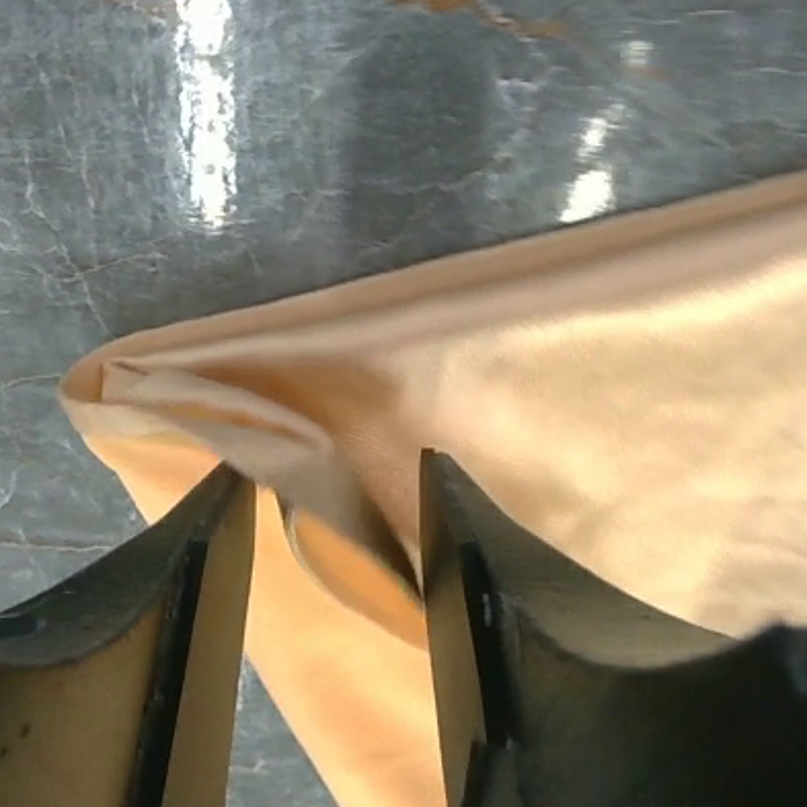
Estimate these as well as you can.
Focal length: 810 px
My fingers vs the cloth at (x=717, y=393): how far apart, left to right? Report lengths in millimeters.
right 77 mm
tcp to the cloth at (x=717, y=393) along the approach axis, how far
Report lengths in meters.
approximately 0.019 m
